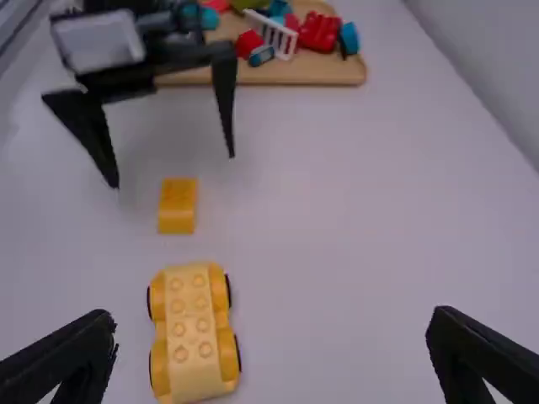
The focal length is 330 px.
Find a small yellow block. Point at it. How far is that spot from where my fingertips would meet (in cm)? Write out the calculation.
Where the fingertips would meet: at (272, 327), depth ≈ 9.5 cm
Small yellow block: at (177, 212), depth ≈ 29.4 cm
Forward = object depth - fingertip depth = 29.4 - 9.5 = 19.9 cm
Right of the fingertips ≈ -8.4 cm
Down from the fingertips ≈ -2.9 cm
Total distance = √(forward² + right² + down²) = √(19.9² + (-8.4)² + (-2.9)²) = 21.8 cm
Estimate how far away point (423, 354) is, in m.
0.262
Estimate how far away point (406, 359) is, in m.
0.258
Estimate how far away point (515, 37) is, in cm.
46.2
